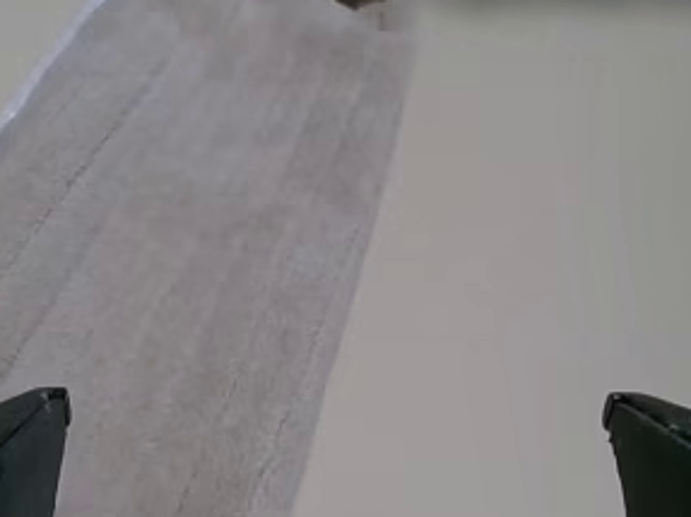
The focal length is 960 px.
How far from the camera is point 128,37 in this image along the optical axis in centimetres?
32.3

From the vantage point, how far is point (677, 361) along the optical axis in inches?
9.98

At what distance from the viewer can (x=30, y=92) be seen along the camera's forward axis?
29.8cm

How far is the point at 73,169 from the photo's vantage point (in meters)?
0.265

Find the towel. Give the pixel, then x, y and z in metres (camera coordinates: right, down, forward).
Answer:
[176,347], at (-0.041, 0.021, 0.223)

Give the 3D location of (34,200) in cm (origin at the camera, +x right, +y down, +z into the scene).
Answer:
(-8.5, -1.6, 25.3)

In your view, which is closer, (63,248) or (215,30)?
(63,248)

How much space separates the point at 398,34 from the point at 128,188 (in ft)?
0.424

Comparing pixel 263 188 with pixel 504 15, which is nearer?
pixel 263 188

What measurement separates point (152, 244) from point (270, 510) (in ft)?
0.266

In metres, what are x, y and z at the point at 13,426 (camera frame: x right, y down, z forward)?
(-0.036, 0.018, 0.099)

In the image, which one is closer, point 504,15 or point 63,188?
point 63,188

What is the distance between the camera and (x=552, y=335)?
0.255 metres

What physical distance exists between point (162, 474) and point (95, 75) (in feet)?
0.502

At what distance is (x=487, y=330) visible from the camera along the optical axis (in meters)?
0.253

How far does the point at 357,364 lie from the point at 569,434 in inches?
2.11

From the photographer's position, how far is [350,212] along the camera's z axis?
271mm

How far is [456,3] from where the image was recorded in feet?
1.212
